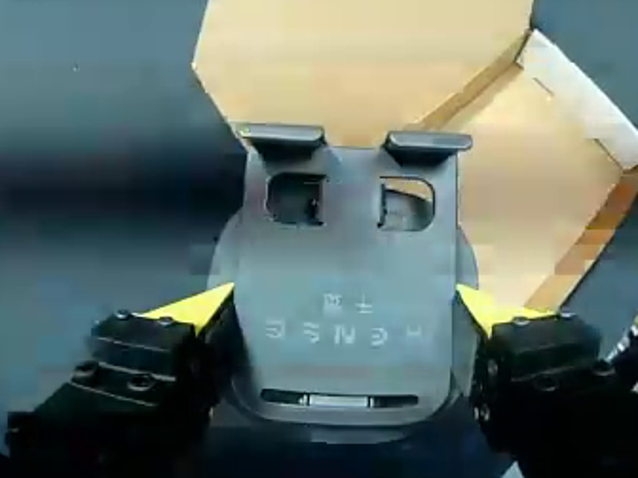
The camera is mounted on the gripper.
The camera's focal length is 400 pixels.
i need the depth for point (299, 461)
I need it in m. Around 0.238 metres.
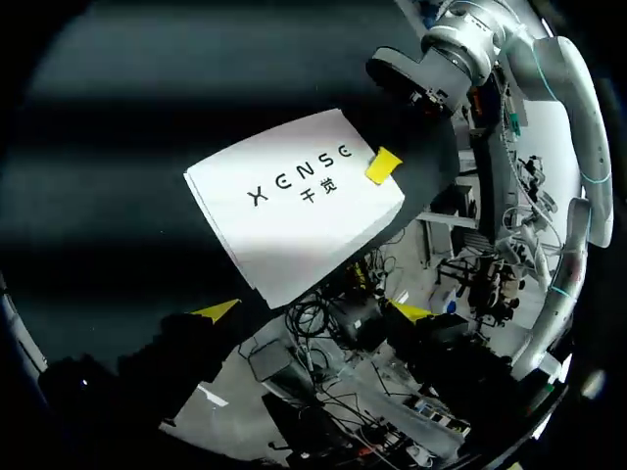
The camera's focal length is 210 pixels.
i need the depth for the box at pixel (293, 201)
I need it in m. Around 0.179 metres.
